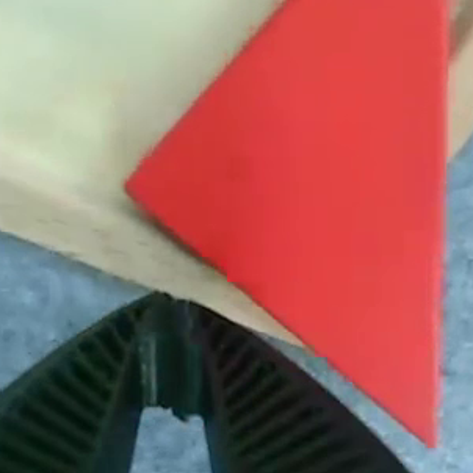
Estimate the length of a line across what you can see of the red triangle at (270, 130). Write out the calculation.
True size ~ 3.9 cm
Edges: (174, 128), (444, 136)
Apparent size = sqrt((444 - 174)**2 + (136 - 128)**2) = 270 px
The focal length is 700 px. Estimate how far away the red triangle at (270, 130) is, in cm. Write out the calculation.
Distance = focal length * true size / apparent size = 700 * 3.9 / 270 = 10.1 cm
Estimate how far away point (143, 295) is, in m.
0.131
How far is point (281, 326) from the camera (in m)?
0.125
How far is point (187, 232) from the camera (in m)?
0.113
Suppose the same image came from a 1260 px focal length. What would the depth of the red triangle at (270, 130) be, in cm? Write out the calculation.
Distance = focal length * true size / apparent size = 1260 * 3.9 / 270 = 18.2 cm
